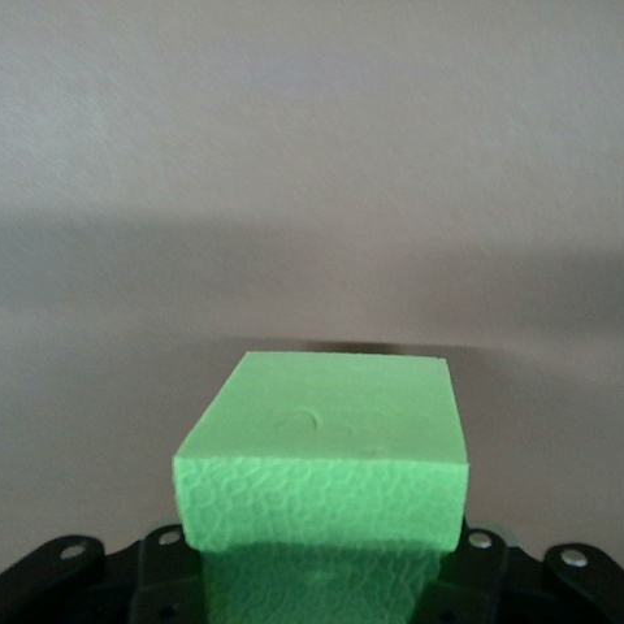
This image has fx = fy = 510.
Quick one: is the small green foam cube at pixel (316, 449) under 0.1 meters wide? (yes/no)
yes
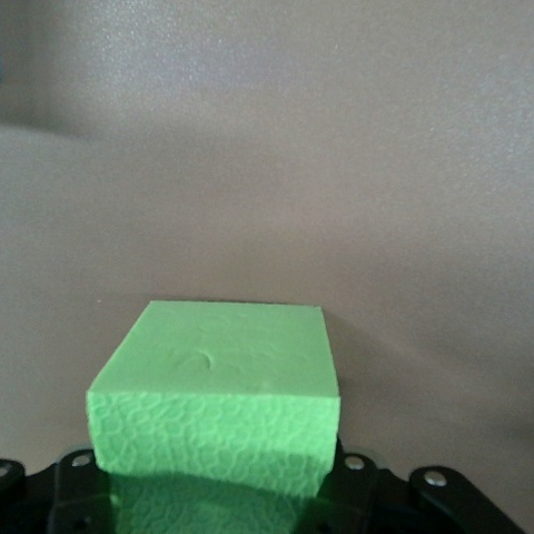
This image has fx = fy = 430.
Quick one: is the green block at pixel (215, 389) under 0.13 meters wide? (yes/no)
yes
